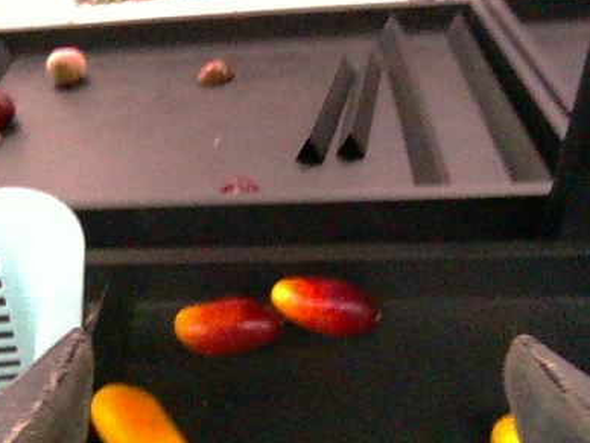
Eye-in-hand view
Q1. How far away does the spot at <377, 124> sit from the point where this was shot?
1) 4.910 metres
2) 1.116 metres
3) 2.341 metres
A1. 2

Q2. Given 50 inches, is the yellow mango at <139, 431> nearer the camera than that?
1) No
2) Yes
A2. 2

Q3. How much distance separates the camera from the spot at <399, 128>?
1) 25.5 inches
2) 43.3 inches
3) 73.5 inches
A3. 2

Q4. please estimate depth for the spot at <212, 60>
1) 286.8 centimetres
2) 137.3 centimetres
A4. 2

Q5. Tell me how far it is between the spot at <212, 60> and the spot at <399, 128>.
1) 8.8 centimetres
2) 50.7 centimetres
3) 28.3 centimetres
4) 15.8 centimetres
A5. 2

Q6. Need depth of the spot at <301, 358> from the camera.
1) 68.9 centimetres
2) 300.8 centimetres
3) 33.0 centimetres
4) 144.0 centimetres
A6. 1

